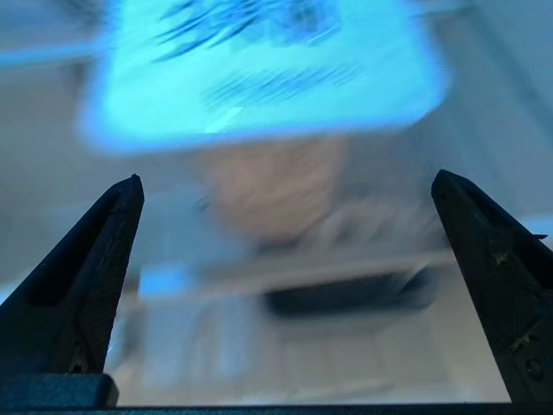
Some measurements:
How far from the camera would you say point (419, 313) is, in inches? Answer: 9.8 in
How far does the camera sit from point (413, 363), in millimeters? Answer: 240 mm
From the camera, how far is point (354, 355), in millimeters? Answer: 246 mm
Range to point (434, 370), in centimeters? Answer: 23.5 cm
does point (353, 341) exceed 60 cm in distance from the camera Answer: nope
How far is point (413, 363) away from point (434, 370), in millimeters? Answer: 12 mm
